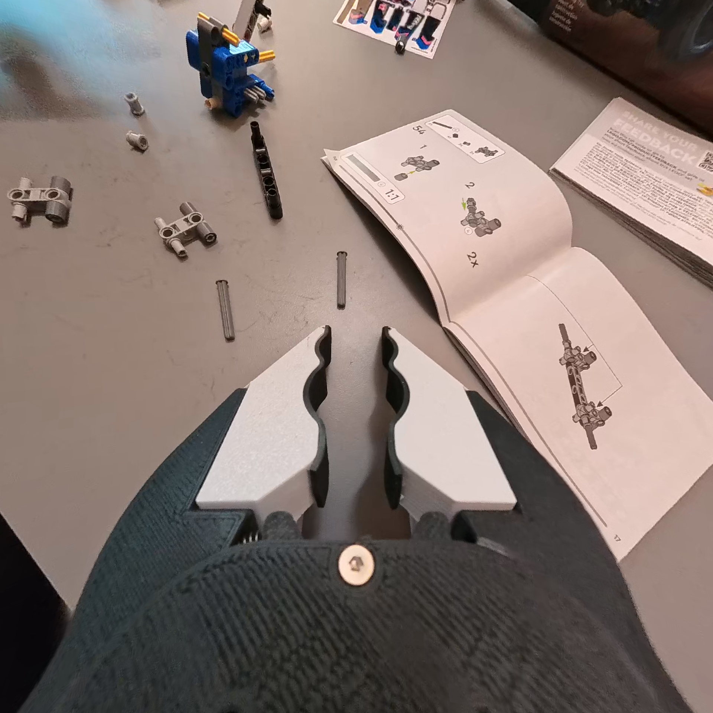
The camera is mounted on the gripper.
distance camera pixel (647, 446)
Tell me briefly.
The z-distance from the camera to pixel (647, 446) is 153 millimetres.
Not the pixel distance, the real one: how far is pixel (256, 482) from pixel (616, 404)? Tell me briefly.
A straight line from pixel (256, 482) to pixel (616, 404) would be 183 millimetres long.
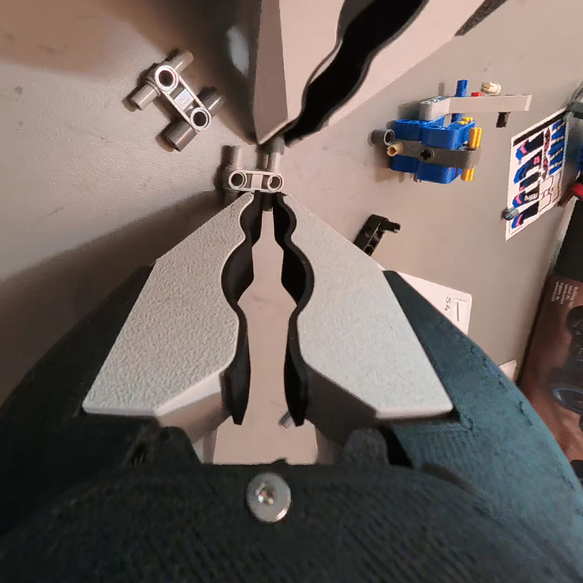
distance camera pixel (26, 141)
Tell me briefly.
The z-distance from the camera to pixel (26, 141) is 97 millimetres.
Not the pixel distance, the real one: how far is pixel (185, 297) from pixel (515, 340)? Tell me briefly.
A straight line from pixel (185, 297) to pixel (515, 340) would be 370 millimetres long.
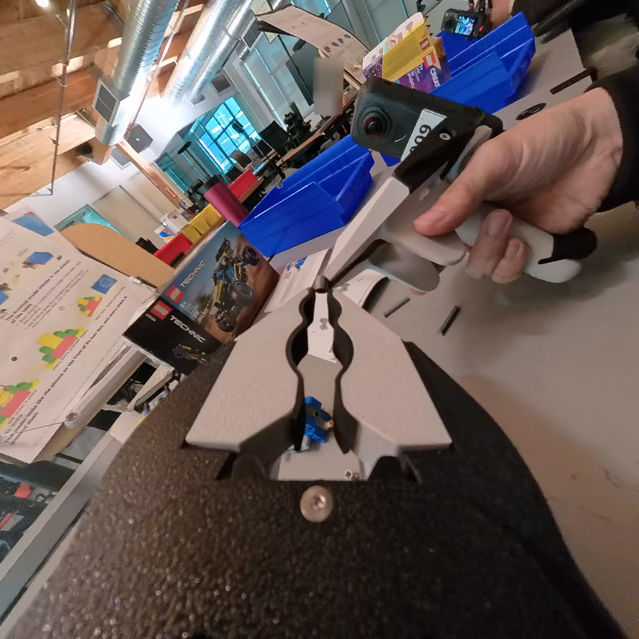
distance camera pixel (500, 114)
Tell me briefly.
The z-distance from the camera to pixel (500, 114) is 444 millimetres.
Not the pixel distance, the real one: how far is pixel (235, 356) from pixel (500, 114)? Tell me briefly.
A straight line from pixel (235, 356) to pixel (500, 114) would be 598 millimetres long.
